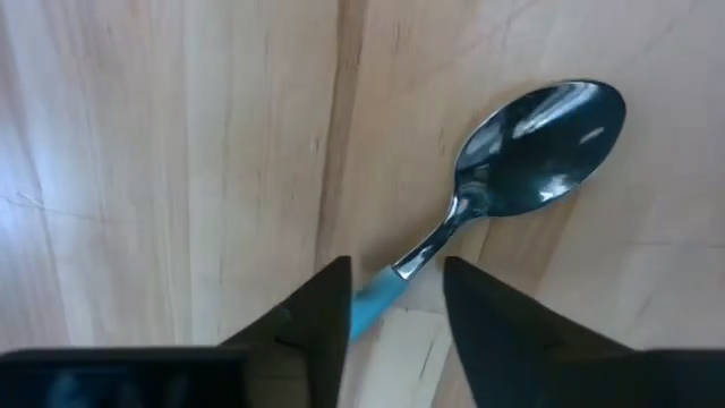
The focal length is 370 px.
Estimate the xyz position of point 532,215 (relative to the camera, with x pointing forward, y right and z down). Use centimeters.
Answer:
(10.5, 4.8, 0.2)

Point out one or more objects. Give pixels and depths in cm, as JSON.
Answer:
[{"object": "teal-handled spoon", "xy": [531, 142], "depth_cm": 9.3}]

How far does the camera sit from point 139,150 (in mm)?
107

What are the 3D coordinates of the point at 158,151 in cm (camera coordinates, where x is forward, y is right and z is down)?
(10.7, -6.1, -1.6)

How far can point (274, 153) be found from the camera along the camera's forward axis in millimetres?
106

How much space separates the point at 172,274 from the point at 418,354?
3.53 inches

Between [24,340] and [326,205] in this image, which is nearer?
[326,205]

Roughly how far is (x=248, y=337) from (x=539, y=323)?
0.05 m

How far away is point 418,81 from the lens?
9.6 cm

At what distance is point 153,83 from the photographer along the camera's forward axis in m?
0.10

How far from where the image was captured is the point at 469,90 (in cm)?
9.6

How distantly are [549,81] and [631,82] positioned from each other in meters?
0.02

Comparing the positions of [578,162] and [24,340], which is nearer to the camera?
[578,162]

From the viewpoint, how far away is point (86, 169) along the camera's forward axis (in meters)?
0.11

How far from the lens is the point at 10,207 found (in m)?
0.12

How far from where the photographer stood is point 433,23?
9.1 cm

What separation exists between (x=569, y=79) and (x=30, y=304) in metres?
0.19

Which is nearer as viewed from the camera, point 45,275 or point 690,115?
point 690,115
